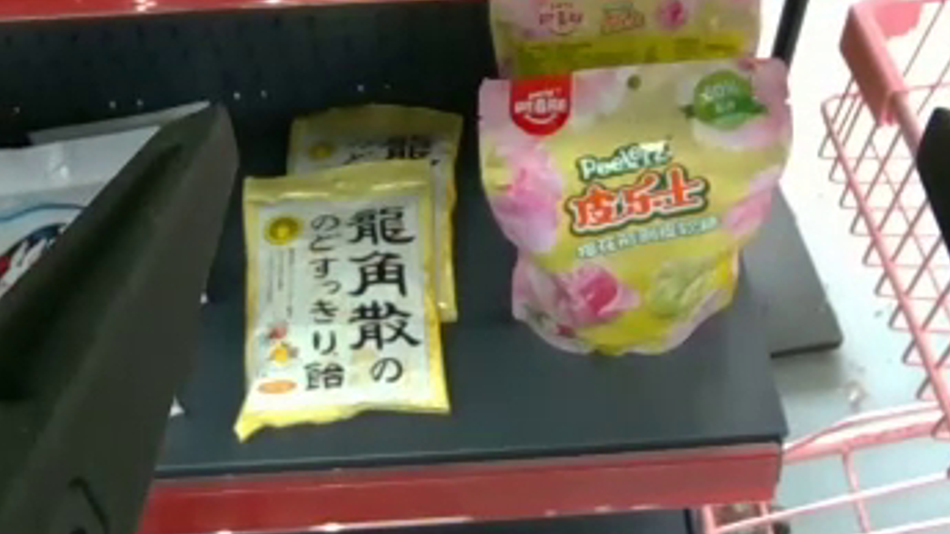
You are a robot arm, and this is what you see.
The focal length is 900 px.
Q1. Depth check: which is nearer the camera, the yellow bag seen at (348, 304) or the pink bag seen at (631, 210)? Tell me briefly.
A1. The pink bag is the nearer one.

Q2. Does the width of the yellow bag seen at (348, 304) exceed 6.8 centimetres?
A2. Yes

